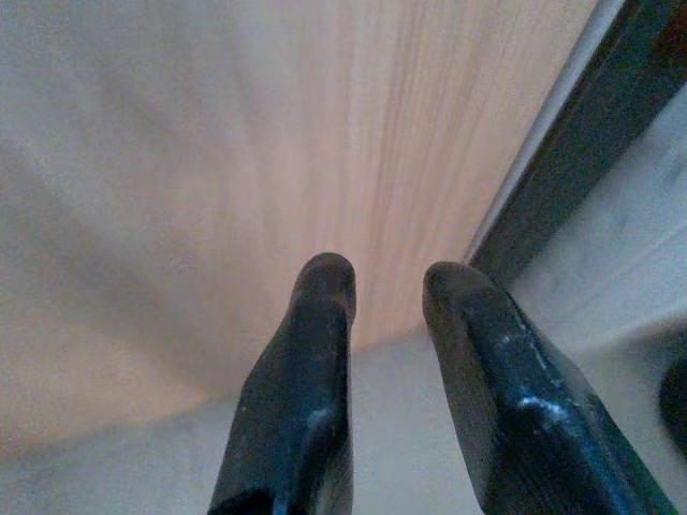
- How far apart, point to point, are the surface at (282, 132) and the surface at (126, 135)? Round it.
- 8cm
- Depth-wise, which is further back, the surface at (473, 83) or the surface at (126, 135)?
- the surface at (473, 83)
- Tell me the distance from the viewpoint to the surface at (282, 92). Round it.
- 22cm
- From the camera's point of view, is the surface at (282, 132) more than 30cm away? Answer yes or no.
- no
